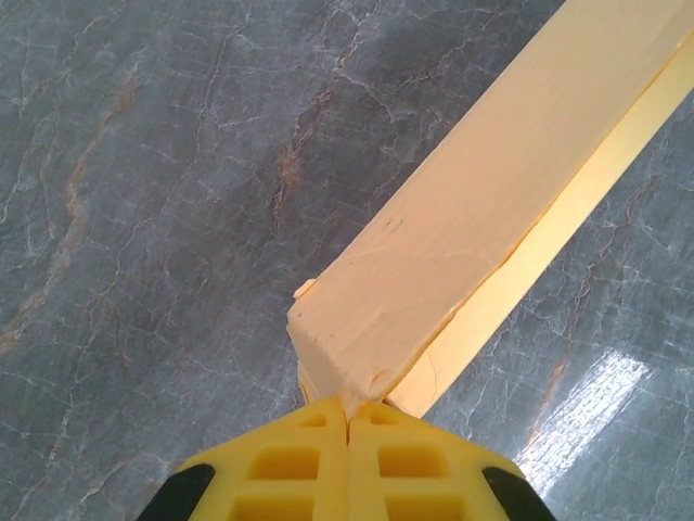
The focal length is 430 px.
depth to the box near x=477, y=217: 0.103 m
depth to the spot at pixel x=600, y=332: 0.209 m
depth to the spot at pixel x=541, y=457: 0.200 m
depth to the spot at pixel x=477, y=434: 0.201 m
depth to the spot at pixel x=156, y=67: 0.233 m
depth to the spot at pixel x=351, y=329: 0.095 m
